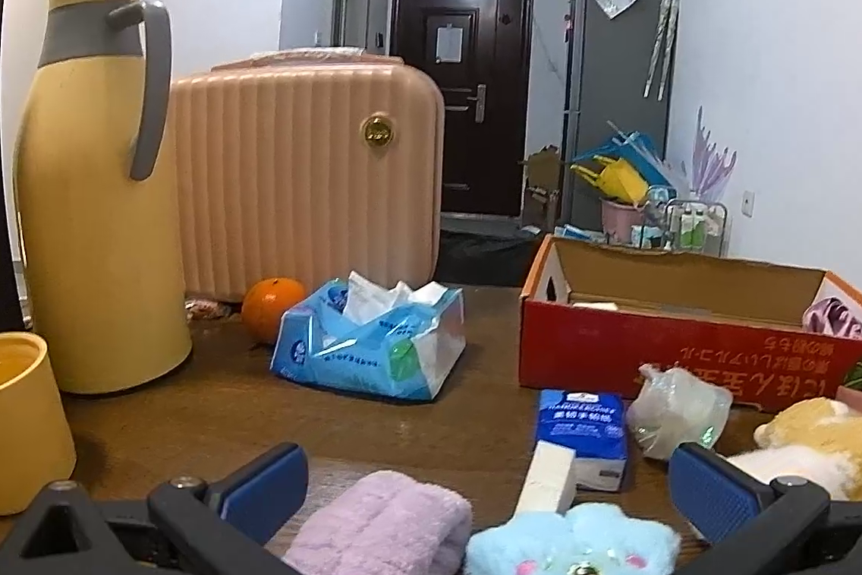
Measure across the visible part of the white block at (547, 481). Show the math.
Real size: about 2.6 cm
Edges: (526, 475), (575, 490)
Size in pixels = sqrt((575 - 526)^2 + (490 - 475)^2) = 51 px
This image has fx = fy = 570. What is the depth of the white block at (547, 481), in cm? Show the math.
Depth = focal length * real size / size in pixels = 570 * 2.6 / 51 = 29.1 cm
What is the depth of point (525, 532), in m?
0.228
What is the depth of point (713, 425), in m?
0.308
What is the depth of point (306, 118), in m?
0.462
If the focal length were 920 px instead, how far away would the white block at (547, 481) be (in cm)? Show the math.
Depth = focal length * real size / size in pixels = 920 * 2.6 / 51 = 46.9 cm
